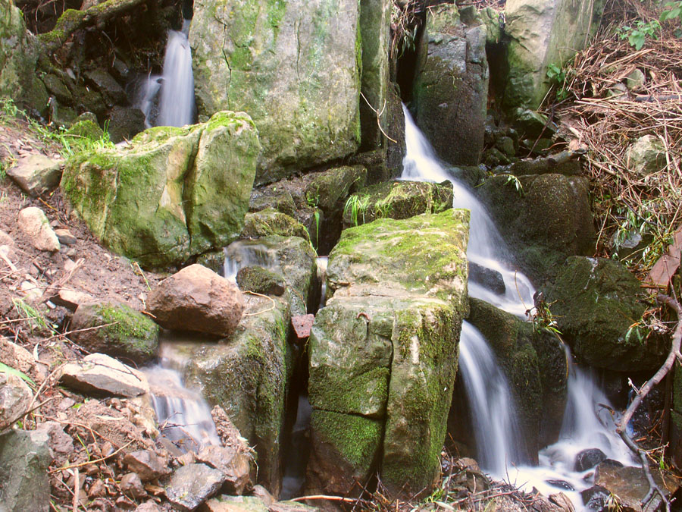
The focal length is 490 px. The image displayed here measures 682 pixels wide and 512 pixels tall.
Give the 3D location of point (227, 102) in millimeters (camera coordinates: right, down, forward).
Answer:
(-1138, -1537, 4961)

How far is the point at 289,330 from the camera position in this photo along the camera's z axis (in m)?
3.15

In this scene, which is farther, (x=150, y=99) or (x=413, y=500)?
(x=150, y=99)

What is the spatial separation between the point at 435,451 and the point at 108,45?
5690 millimetres

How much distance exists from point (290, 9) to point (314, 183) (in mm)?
1833

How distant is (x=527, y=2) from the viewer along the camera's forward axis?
7512mm

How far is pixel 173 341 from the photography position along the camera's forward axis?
2.66 metres

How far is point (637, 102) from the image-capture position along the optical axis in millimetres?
6801

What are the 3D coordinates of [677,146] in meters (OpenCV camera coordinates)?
(3.98, -1.30, 5.84)

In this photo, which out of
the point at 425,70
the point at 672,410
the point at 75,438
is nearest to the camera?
the point at 75,438

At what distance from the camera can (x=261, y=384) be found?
2.68 metres

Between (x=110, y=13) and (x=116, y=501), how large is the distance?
541 centimetres

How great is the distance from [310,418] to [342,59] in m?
3.91

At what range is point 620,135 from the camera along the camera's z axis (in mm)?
6469

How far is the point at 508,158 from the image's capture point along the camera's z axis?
7188 millimetres

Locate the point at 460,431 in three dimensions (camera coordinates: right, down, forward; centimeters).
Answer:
(84, 124, 350)

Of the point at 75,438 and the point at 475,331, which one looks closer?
the point at 75,438

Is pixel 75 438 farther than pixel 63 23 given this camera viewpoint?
No

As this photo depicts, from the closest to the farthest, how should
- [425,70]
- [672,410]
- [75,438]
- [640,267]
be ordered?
[75,438] → [672,410] → [640,267] → [425,70]

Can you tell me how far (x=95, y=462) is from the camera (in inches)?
69.1

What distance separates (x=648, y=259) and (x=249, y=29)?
4617 millimetres

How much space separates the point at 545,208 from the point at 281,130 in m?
3.06

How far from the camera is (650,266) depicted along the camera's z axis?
484 cm
